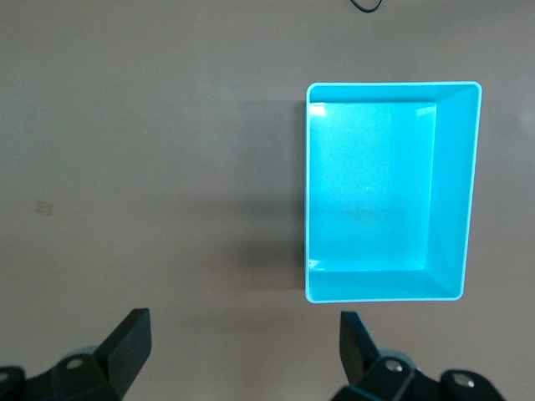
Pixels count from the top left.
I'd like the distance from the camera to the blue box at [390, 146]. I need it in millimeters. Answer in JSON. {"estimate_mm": 546}
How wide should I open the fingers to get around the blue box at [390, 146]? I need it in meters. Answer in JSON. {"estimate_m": 0.247}
